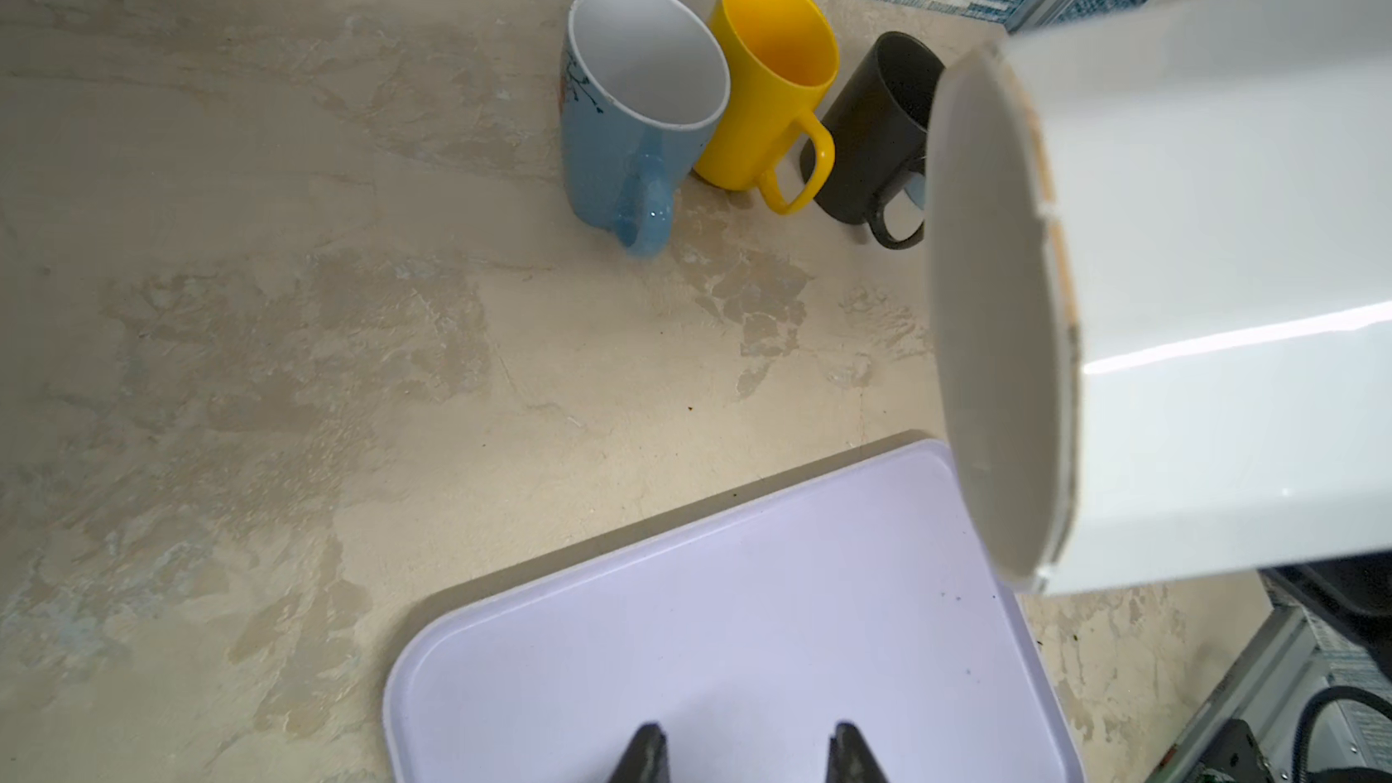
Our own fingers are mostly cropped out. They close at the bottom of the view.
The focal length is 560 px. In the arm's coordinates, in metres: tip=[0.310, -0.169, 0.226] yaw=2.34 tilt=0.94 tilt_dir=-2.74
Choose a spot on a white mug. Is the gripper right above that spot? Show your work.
White mug: pixel (1257, 191)
Spot straight below the gripper: (570, 707)
Error right in the image ~ 0.024 m
Error up in the image ~ 0.060 m
Image right, in the arm's axes = (cos(yaw), sin(yaw)) = (cos(2.34), sin(2.34)) = (-0.696, 0.718)
Image up, in the arm's axes = (-sin(yaw), cos(yaw)) = (-0.718, -0.696)
Move = error right * image right + error up * image up = 0.024 * (-0.696, 0.718) + 0.060 * (-0.718, -0.696) = (-0.060, -0.025) m
Target = tip + move = (0.310, -0.169) + (-0.060, -0.025) = (0.250, -0.194) m
Distance to move = sqrt((-0.060)**2 + (-0.025)**2) = 0.065 m
Lined up (within 0.02 m)? 0.065 >= 0.02, so no
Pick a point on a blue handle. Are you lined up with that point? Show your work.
Blue handle: pixel (645, 215)
Spot straight below the gripper: (570, 707)
Error right in the image ~ -0.003 m
Error up in the image ~ 0.209 m
Image right, in the arm's axes = (cos(yaw), sin(yaw)) = (cos(2.34), sin(2.34)) = (-0.696, 0.718)
Image up, in the arm's axes = (-sin(yaw), cos(yaw)) = (-0.718, -0.696)
Move = error right * image right + error up * image up = -0.003 * (-0.696, 0.718) + 0.209 * (-0.718, -0.696) = (-0.148, -0.148) m
Target = tip + move = (0.310, -0.169) + (-0.148, -0.148) = (0.162, -0.317) m
Distance to move = sqrt((-0.148)**2 + (-0.148)**2) = 0.209 m
Lined up (within 0.02 m)? 0.209 >= 0.02, so no
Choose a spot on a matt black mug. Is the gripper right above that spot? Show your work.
Matt black mug: pixel (876, 122)
Spot straight below the gripper: (570, 707)
Error right in the image ~ 0.145 m
Error up in the image ~ 0.340 m
Image right, in the arm's axes = (cos(yaw), sin(yaw)) = (cos(2.34), sin(2.34)) = (-0.696, 0.718)
Image up, in the arm's axes = (-sin(yaw), cos(yaw)) = (-0.718, -0.696)
Move = error right * image right + error up * image up = 0.145 * (-0.696, 0.718) + 0.340 * (-0.718, -0.696) = (-0.345, -0.133) m
Target = tip + move = (0.310, -0.169) + (-0.345, -0.133) = (-0.035, -0.302) m
Distance to move = sqrt((-0.345)**2 + (-0.133)**2) = 0.370 m
Lined up (within 0.02 m)? 0.370 >= 0.02, so no
